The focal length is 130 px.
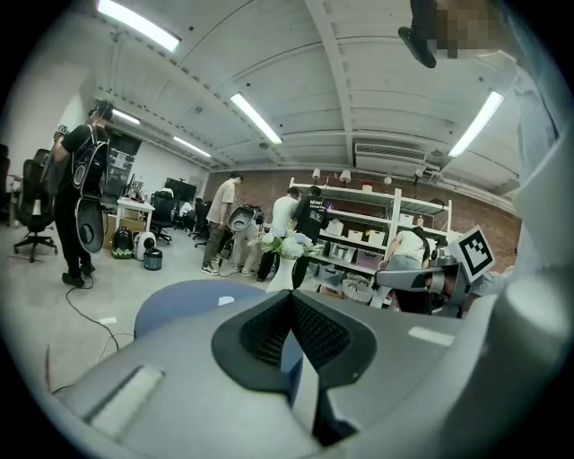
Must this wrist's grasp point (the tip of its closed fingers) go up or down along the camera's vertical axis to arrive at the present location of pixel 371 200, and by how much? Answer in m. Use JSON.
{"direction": "up", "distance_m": 0.579}

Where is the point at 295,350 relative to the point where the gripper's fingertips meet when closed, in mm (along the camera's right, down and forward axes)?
(10, 256, 167)

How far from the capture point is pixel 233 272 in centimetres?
213.5

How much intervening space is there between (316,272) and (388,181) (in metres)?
2.041

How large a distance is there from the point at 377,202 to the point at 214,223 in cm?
288.1

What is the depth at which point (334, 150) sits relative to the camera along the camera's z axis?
268.4 centimetres

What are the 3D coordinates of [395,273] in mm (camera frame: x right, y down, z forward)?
(179, 77, 188)

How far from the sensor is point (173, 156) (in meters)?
3.670

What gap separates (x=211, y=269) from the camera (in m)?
1.922

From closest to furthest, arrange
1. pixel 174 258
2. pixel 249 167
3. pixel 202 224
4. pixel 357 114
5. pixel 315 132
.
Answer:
pixel 357 114 < pixel 174 258 < pixel 315 132 < pixel 202 224 < pixel 249 167

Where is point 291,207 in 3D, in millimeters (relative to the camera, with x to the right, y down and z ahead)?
(42, -316, 2022)

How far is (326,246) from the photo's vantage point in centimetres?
228.9

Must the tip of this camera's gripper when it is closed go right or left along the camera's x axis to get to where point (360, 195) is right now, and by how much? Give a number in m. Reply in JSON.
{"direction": "right", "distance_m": 1.279}

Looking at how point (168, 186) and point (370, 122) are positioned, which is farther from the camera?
point (168, 186)

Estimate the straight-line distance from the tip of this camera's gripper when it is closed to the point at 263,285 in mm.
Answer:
2088

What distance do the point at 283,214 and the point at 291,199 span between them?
28.2 cm

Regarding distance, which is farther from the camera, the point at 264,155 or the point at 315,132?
the point at 264,155

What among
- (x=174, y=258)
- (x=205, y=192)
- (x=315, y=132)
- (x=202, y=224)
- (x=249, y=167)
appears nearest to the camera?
(x=174, y=258)

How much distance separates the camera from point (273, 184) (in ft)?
12.018

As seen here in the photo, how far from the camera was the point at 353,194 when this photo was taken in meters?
2.288

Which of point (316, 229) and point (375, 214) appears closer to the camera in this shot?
point (316, 229)

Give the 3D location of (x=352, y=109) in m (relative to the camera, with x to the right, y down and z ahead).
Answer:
(0.961, -1.795, 1.549)

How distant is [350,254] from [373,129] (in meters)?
2.182

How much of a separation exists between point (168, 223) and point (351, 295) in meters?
3.600

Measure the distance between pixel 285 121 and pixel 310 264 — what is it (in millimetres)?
2676

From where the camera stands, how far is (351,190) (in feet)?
7.092

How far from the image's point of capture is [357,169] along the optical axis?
262.7 centimetres
